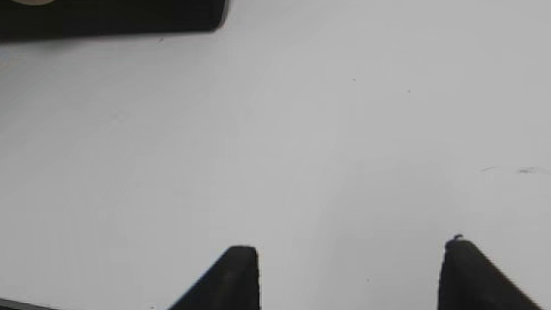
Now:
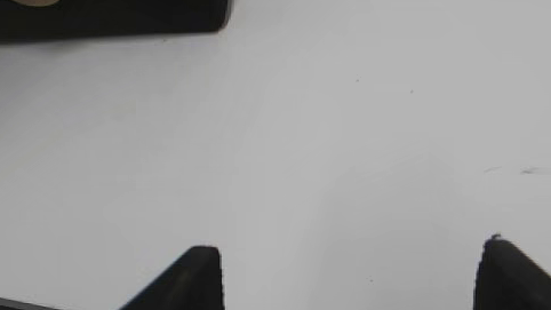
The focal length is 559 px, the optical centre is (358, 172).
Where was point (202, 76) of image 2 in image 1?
[200, 75]
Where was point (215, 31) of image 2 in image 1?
[212, 30]
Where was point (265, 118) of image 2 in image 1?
[263, 118]
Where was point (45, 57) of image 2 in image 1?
[41, 56]
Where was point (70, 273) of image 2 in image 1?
[67, 274]
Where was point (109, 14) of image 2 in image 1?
[106, 13]
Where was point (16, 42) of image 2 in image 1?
[12, 41]
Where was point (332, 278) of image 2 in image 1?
[329, 278]
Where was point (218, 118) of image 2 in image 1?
[216, 118]
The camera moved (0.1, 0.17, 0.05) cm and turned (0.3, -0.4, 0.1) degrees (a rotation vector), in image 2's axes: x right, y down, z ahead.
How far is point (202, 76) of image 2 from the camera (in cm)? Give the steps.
Same point in image 1: (200, 75)
Lens distortion: small
Corrected for the turn = (200, 75) rotated by (-0.3, 0.4, -0.1) degrees = (204, 78)
Disparity in x = 204 - 202 = 2 px, too small to triangulate
Estimated depth ≈ 40.9 cm
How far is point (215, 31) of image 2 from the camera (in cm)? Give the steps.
Same point in image 1: (212, 30)
Lens distortion: small
Corrected for the turn = (212, 30) rotated by (-0.3, 0.4, -0.1) degrees = (216, 34)
Disparity in y = 34 - 31 = 3 px, too small to triangulate
Estimated depth ≈ 43.3 cm
